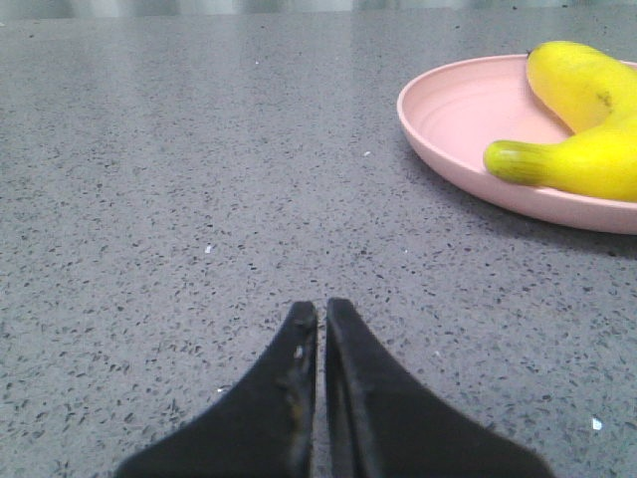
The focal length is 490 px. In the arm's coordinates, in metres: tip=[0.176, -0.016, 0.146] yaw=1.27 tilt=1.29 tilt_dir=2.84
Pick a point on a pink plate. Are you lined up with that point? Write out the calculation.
Pink plate: pixel (458, 111)
Where the gripper would land if lowered straight down: (311, 450)
Error right in the image ≈ 0.095 m
Error up in the image ≈ 0.230 m
Image right, in the arm's axes = (cos(yaw), sin(yaw)) = (cos(1.27), sin(1.27)) = (0.296, 0.955)
Image up, in the arm's axes = (-sin(yaw), cos(yaw)) = (-0.955, 0.296)
Move = error right × image right + error up × image up = 0.095 × (0.296, 0.955) + 0.230 × (-0.955, 0.296) = (-0.192, 0.159) m
New position = tip + move = (0.176, -0.016) + (-0.192, 0.159) = (-0.016, 0.143) m
Distance to move = √((-0.192)² + 0.159²) = 0.249 m
Lined up (within 0.02 m)? 0.249 ≥ 0.02, so no
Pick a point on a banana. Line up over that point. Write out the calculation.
Banana: pixel (588, 134)
Where the gripper would land if lowered straight down: (311, 450)
Error right in the image ≈ 0.115 m
Error up in the image ≈ 0.115 m
Image right, in the arm's axes = (cos(yaw), sin(yaw)) = (cos(1.27), sin(1.27)) = (0.296, 0.955)
Image up, in the arm's axes = (-sin(yaw), cos(yaw)) = (-0.955, 0.296)
Move = error right × image right + error up × image up = 0.115 × (0.296, 0.955) + 0.115 × (-0.955, 0.296) = (-0.076, 0.144) m
New position = tip + move = (0.176, -0.016) + (-0.076, 0.144) = (0.100, 0.128) m
Distance to move = √((-0.076)² + 0.144²) = 0.163 m
Lined up already (within 0.02 m)? 0.163 ≥ 0.02, so no
